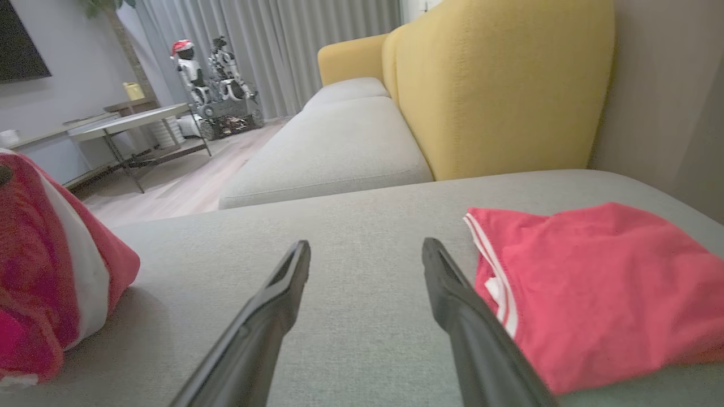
- viewer distance to point (x=356, y=392): 8.3 in
- viewer distance to point (x=90, y=177): 83.3 in
- viewer distance to point (x=223, y=229): 17.7 in
- viewer distance to point (x=297, y=336): 10.0 in
